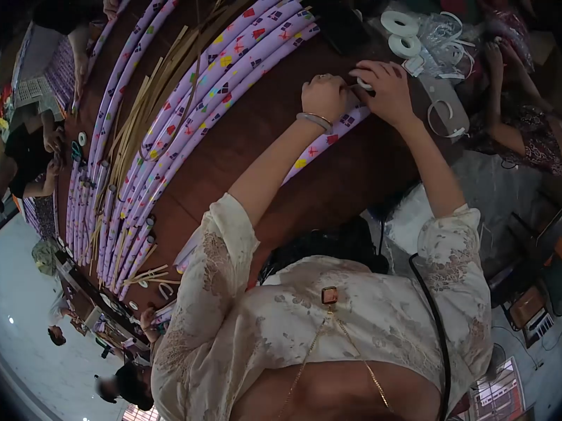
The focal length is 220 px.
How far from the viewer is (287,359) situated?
0.165 m

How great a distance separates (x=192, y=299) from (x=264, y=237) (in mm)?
307

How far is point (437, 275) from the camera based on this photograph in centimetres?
20.8

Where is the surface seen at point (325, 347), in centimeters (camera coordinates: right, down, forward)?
(4.1, 12.8, 17.0)

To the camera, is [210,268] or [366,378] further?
[210,268]

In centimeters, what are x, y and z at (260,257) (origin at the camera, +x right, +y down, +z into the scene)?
(-5.0, 11.4, 50.9)

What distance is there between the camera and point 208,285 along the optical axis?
22.7cm

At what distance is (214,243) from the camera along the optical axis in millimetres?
261

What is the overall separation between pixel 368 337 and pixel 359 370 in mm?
36

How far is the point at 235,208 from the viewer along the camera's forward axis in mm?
282

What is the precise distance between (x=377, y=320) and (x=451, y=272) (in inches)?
4.82

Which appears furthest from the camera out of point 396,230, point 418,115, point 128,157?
point 396,230

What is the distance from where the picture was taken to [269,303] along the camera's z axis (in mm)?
237

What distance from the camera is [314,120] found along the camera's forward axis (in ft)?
1.042

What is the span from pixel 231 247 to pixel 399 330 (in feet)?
0.709

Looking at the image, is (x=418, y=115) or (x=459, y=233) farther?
(x=418, y=115)

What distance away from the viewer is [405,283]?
219 mm

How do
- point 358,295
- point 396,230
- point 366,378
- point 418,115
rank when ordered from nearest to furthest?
1. point 366,378
2. point 358,295
3. point 418,115
4. point 396,230

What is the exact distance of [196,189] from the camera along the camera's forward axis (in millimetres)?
525

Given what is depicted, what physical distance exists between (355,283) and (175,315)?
21.4 cm

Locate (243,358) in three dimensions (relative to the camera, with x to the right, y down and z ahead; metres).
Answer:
(-0.037, 0.143, 0.171)

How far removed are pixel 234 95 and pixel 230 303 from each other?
364 millimetres
